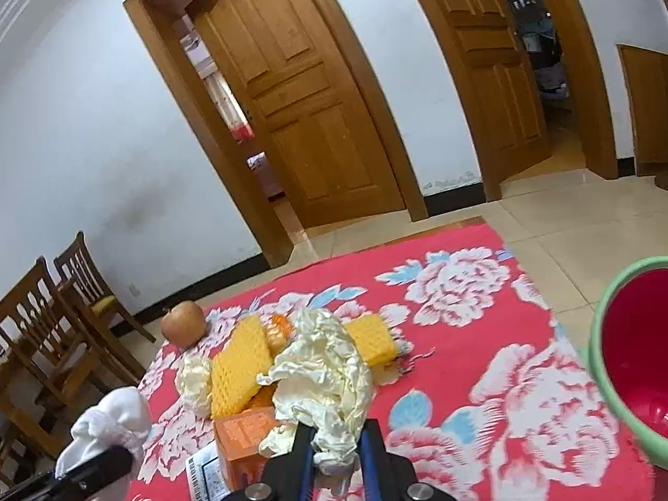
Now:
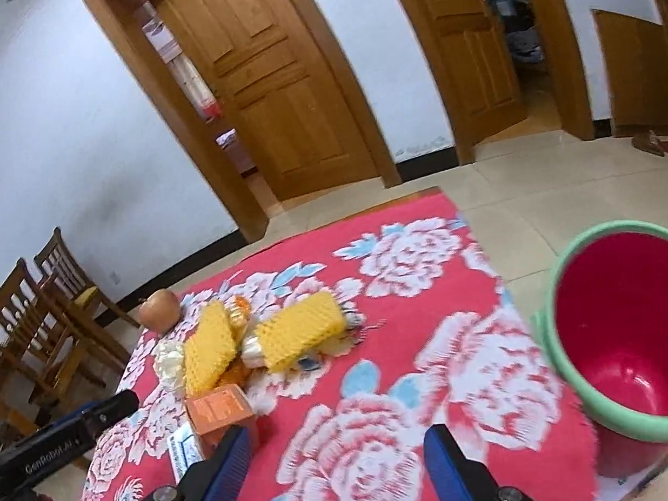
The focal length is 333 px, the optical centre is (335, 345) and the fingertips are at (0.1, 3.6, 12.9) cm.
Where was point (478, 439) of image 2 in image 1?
[538, 476]
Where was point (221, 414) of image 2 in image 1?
[256, 439]
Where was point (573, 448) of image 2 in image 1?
[633, 485]
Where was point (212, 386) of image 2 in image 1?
[242, 408]
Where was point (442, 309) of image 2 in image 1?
[495, 341]
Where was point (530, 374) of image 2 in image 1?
[589, 410]
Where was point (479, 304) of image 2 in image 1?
[533, 336]
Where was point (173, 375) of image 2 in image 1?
[196, 392]
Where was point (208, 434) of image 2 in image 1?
[239, 461]
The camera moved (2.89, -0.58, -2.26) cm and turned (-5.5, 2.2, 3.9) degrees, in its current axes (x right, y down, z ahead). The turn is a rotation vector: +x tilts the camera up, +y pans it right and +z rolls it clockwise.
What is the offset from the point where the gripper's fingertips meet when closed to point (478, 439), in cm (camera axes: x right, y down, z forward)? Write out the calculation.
Match in image 1: (538, 476)
Lens distortion: too large to triangulate
Estimated depth ≈ 19.8 cm
Right of the camera ≈ 9.4 cm
Down from the camera ≈ 6.1 cm
Offset = (right, down, depth) − fingertips = (9.4, 6.1, 19.8) − (0.1, 3.6, 12.9) = (9.3, 2.5, 6.9) cm
Between the fingers? no
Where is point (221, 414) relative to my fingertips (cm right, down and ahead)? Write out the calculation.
Match in image 1: (256, 439)
Lens distortion: too large to triangulate
Estimated depth ≈ 23.9 cm
Right of the camera ≈ -8.7 cm
Down from the camera ≈ 5.2 cm
Offset = (right, down, depth) − fingertips = (-8.7, 5.2, 23.9) − (0.1, 3.6, 12.9) = (-8.8, 1.6, 11.0) cm
Between the fingers? no
